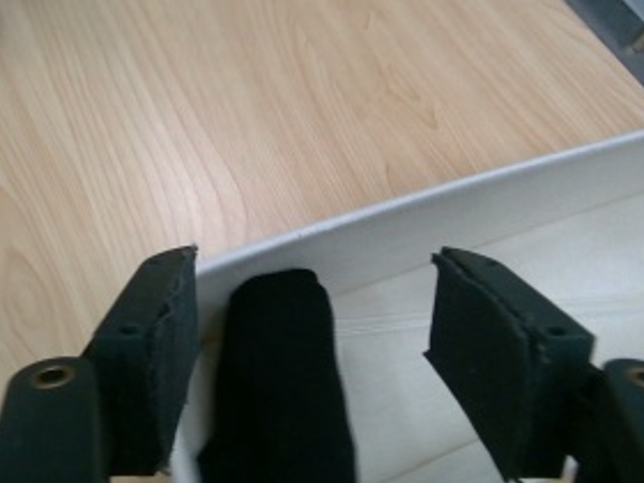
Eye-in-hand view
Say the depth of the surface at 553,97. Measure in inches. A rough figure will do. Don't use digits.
Fifteen inches
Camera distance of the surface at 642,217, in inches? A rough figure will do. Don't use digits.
Fourteen inches
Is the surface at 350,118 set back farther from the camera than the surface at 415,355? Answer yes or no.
Yes
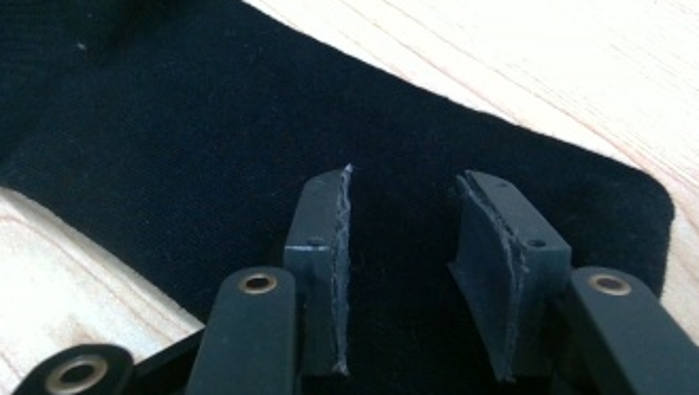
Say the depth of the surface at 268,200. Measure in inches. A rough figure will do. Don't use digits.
Four inches
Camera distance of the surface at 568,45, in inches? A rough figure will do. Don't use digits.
Six inches
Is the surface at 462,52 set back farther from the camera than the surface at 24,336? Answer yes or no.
Yes
